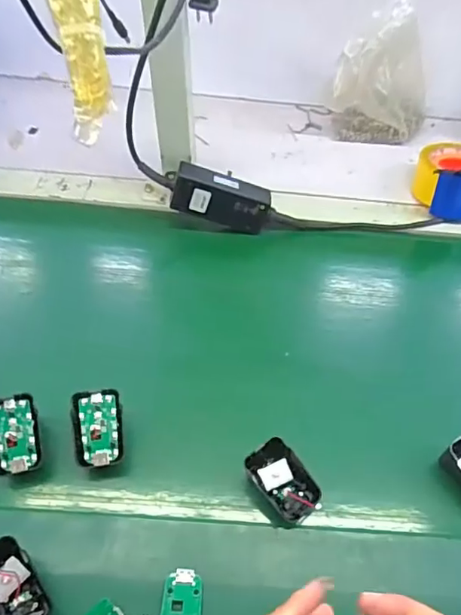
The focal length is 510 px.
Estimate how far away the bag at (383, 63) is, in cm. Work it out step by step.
Edges: (397, 0), (397, 144)
True size ≈ 20.5 cm
Size in the image = 144 - 0 = 144 px
Distance = focal length × true size / size in the image = 510 × 20.5 / 144 = 72.6 cm
